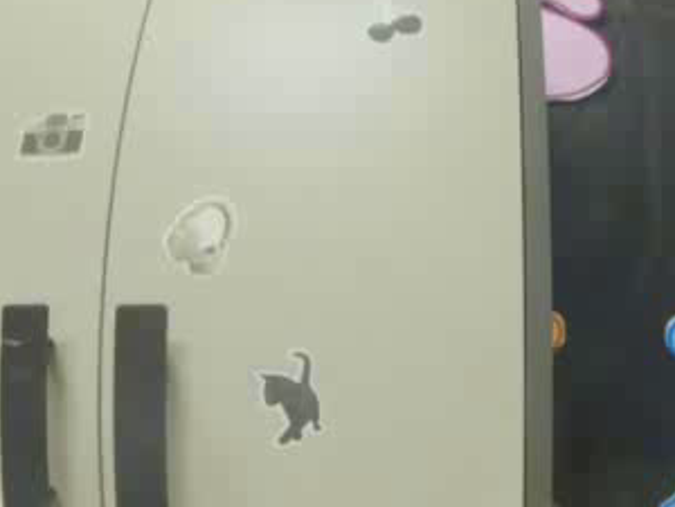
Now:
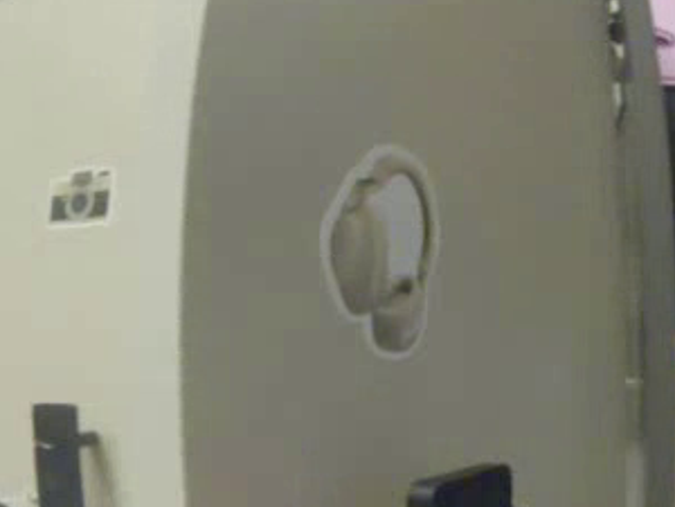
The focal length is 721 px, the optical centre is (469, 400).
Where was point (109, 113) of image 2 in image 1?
[89, 66]
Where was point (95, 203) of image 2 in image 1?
[68, 141]
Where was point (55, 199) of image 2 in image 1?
[27, 135]
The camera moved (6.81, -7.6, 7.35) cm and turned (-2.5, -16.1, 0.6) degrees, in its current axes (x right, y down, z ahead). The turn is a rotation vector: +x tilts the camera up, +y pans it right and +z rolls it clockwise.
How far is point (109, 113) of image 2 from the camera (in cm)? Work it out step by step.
Same point in image 1: (89, 66)
Lens distortion: too large to triangulate
Estimated depth ≈ 35.1 cm
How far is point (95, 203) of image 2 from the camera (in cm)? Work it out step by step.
Same point in image 1: (68, 141)
Lens distortion: too large to triangulate
Estimated depth ≈ 35.3 cm
